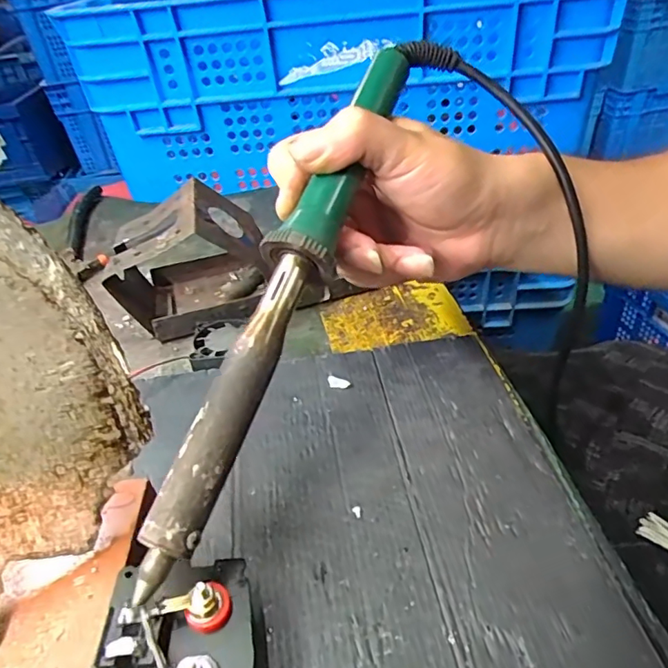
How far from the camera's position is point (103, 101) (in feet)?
1.851

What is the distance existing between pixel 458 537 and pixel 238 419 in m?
0.107

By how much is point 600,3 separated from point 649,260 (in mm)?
341

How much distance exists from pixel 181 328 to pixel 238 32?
1.100ft

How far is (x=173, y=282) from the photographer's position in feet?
1.326

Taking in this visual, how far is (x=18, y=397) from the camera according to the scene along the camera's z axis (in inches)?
7.52

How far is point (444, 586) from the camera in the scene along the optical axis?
208 mm

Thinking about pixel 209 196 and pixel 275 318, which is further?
pixel 209 196

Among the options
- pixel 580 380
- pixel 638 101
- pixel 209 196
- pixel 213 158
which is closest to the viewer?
pixel 209 196

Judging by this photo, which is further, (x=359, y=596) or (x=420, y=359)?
(x=420, y=359)

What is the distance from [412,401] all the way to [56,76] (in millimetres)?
1703

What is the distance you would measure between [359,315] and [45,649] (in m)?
0.242

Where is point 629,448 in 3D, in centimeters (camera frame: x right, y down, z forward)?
(23.4, 9.1, 41.8)

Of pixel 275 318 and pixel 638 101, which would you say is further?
pixel 638 101

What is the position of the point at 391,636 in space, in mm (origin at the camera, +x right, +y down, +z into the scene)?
(21, 112, 195)

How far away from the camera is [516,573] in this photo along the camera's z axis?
0.686ft

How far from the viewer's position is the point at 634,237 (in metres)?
0.290

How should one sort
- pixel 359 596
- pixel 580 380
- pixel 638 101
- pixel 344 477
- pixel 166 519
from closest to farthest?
pixel 166 519, pixel 359 596, pixel 344 477, pixel 580 380, pixel 638 101

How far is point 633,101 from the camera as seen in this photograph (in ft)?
6.472

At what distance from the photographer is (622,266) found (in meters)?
0.301

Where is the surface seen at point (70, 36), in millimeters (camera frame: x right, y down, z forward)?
(-261, -294, 523)

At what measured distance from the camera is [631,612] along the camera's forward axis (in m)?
0.196

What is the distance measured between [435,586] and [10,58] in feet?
7.899
